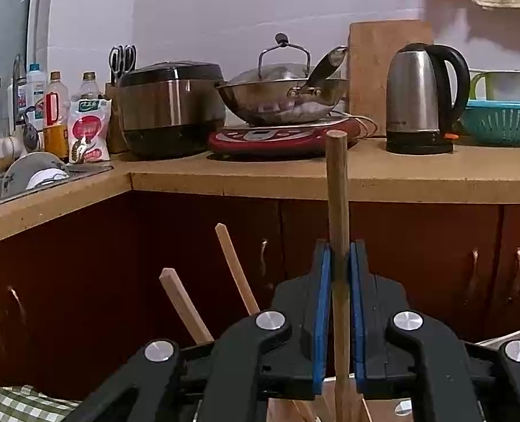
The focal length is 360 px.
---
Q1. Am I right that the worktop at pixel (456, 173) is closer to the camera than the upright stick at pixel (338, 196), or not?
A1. no

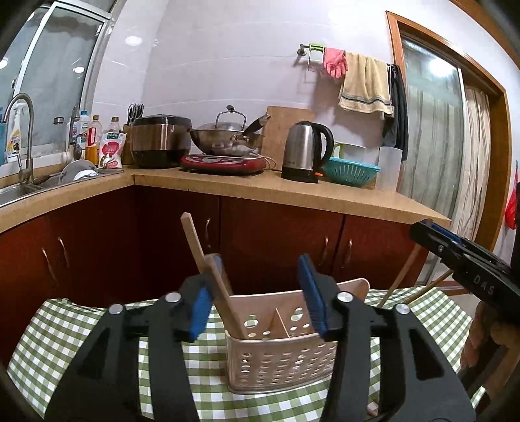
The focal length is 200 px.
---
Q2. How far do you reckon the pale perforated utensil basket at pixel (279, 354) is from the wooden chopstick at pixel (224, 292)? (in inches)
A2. about 3.9 inches

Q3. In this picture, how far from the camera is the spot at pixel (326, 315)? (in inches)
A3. about 2.8 inches

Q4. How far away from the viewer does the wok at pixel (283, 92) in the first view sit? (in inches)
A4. about 28.4 inches

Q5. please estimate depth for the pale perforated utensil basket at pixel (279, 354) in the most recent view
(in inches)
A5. about 6.0 inches

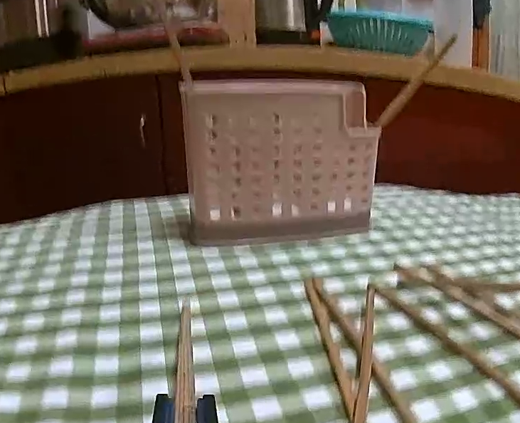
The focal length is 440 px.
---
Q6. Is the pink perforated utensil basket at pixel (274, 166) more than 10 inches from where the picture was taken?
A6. yes

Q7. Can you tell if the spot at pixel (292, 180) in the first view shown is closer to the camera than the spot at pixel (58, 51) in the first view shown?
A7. yes

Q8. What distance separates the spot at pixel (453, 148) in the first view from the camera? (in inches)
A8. about 27.5 inches

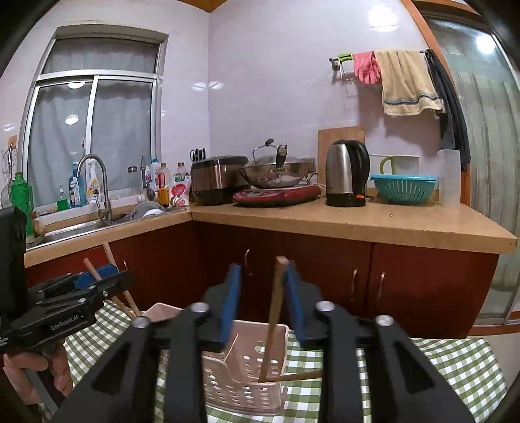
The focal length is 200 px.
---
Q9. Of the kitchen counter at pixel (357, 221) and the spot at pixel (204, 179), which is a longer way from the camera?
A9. the spot at pixel (204, 179)

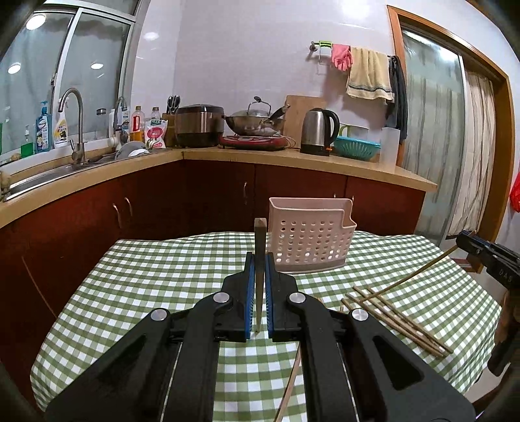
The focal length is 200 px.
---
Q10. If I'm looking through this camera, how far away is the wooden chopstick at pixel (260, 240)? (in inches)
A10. about 4.3 inches

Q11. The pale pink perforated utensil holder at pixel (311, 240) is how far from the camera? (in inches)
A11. about 14.7 inches

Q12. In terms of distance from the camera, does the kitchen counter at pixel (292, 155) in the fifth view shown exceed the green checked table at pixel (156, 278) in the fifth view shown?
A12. yes

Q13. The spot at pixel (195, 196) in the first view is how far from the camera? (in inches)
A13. about 27.1 inches

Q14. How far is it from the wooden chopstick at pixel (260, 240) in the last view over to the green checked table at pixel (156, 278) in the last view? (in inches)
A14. about 13.3 inches

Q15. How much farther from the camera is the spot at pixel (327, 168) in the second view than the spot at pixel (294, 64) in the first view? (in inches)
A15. 5.1 inches

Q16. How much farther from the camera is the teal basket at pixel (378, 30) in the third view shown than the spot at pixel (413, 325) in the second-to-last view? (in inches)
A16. 24.1 inches

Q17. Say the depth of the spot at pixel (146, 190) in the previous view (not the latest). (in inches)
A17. about 42.1 inches

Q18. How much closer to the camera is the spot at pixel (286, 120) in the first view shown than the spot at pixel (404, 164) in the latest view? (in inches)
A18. 19.5 inches

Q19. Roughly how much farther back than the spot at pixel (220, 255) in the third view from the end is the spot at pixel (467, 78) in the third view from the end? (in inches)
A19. about 12.3 inches

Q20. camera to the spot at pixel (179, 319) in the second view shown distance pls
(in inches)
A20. about 2.7 inches

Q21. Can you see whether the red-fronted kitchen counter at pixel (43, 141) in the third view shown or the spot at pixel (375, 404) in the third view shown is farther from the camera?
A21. the red-fronted kitchen counter at pixel (43, 141) in the third view shown

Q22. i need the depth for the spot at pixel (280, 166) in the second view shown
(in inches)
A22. about 39.6 inches

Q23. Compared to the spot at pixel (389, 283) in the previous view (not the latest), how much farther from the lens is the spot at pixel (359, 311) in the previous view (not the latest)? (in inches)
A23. about 2.4 inches

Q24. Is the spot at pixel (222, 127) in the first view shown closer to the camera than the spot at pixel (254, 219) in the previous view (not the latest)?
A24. no

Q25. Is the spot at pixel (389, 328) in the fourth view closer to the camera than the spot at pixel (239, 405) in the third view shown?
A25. yes

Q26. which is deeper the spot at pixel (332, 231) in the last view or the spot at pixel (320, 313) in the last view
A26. the spot at pixel (332, 231) in the last view

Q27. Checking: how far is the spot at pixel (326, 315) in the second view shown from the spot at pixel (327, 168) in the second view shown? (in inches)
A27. about 32.4 inches

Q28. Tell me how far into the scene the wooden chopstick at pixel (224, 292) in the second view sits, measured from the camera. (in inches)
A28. about 4.5 inches

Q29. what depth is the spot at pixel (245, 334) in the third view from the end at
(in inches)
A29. about 10.9 inches

